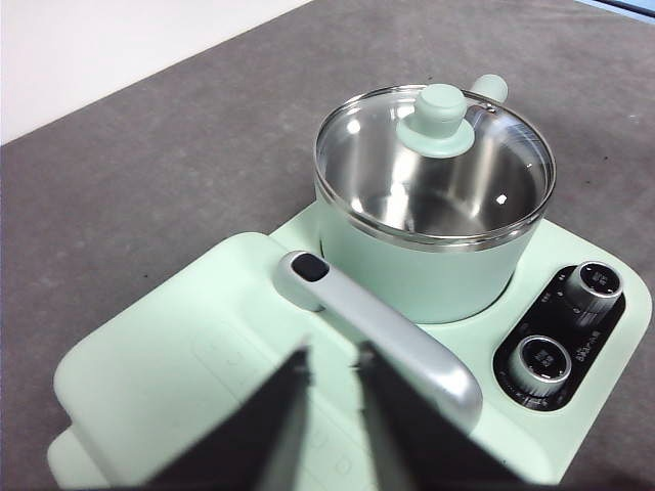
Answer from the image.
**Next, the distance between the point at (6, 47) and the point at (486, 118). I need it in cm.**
51.2 centimetres

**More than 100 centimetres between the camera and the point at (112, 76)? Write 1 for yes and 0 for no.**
0

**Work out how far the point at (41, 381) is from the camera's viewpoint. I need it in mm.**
363 millimetres

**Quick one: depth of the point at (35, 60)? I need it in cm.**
53.2 centimetres

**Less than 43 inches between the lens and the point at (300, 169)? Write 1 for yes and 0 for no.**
1

